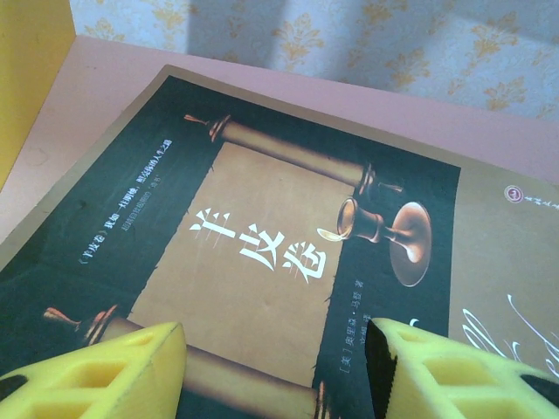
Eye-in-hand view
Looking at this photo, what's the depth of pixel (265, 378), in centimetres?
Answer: 10.0 centimetres.
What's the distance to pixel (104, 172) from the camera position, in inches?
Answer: 5.4 inches.
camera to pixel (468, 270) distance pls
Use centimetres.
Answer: 13.5 centimetres.
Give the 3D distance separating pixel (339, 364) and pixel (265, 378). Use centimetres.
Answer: 2.4 centimetres.
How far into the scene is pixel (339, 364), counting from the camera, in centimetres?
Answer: 10.6 centimetres.
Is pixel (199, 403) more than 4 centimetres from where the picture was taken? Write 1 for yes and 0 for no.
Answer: 1
